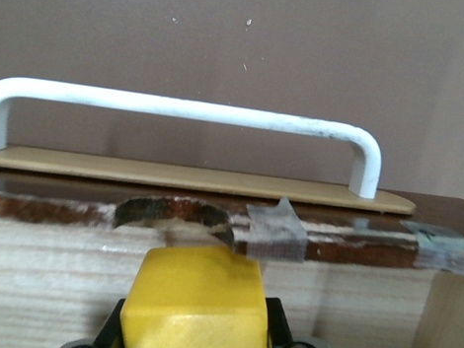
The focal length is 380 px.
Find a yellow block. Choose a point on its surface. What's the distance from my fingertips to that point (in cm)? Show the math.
Where the fingertips would meet: at (199, 315), depth ≈ 16.4 cm
Yellow block: at (194, 318), depth ≈ 12.6 cm
Ahead = object depth − fingertip depth = 12.6 − 16.4 = -3.8 cm
Right of the fingertips ≈ 0.1 cm
Down from the fingertips ≈ -1.3 cm
Straight-line distance = √(ahead² + right² + down²) = √((-3.8)² + 0.1² + (-1.3)²) = 4.0 cm
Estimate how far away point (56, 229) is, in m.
0.187
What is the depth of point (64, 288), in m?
0.194
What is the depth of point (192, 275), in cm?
14.6
